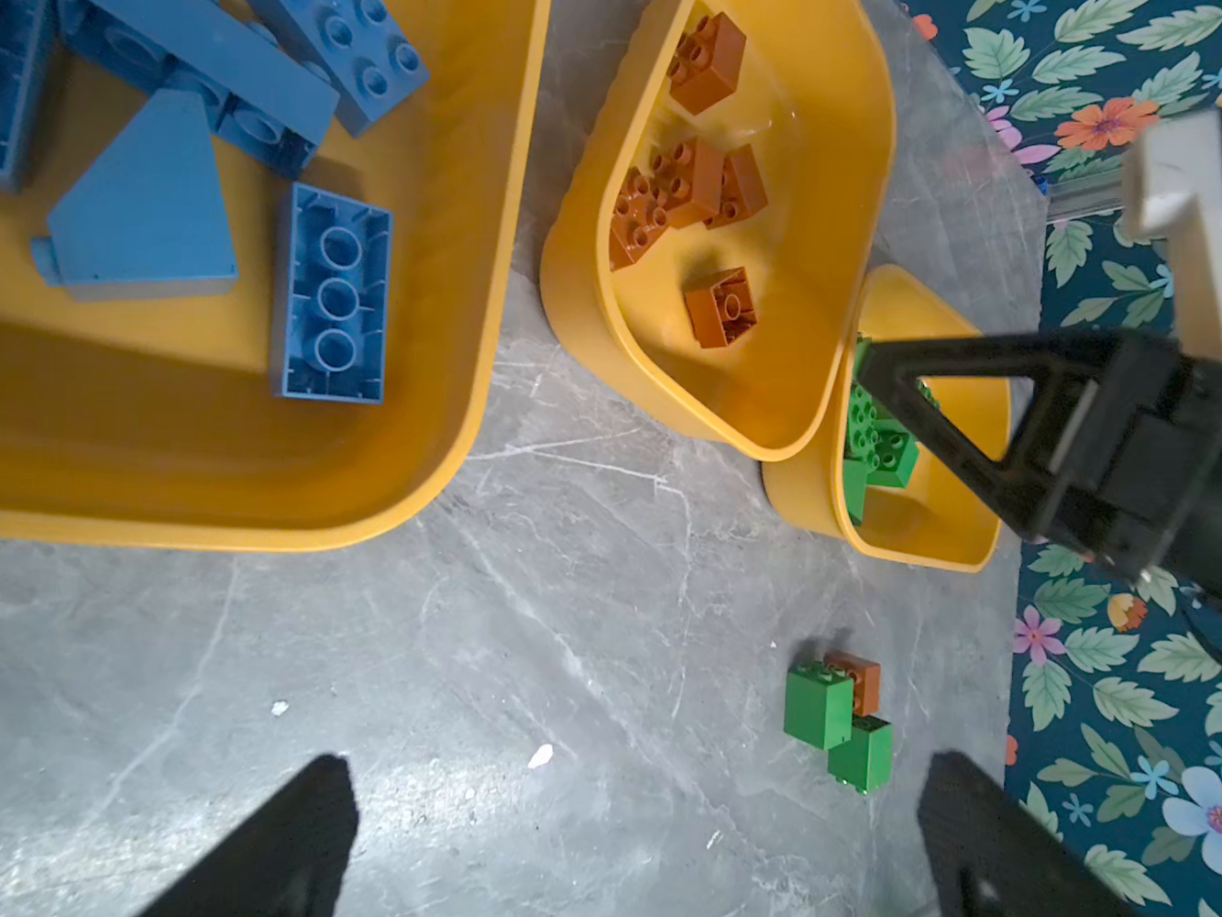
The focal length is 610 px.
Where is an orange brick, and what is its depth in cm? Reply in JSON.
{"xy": [867, 675], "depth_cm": 42.1}
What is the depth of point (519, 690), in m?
0.282
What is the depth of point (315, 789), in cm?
8.3
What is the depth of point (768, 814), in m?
0.407
